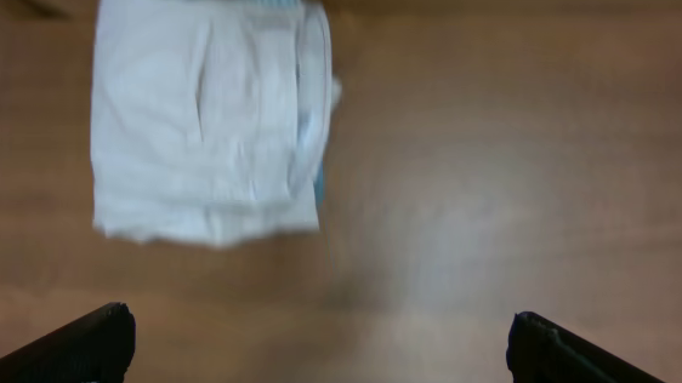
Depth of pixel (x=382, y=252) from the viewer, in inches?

17.8 in

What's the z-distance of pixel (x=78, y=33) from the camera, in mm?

533 mm

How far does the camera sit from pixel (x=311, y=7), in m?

0.419 m

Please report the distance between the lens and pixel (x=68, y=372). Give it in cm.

7.0 cm

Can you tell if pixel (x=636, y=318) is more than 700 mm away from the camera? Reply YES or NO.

NO

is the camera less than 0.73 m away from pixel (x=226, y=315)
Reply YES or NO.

YES

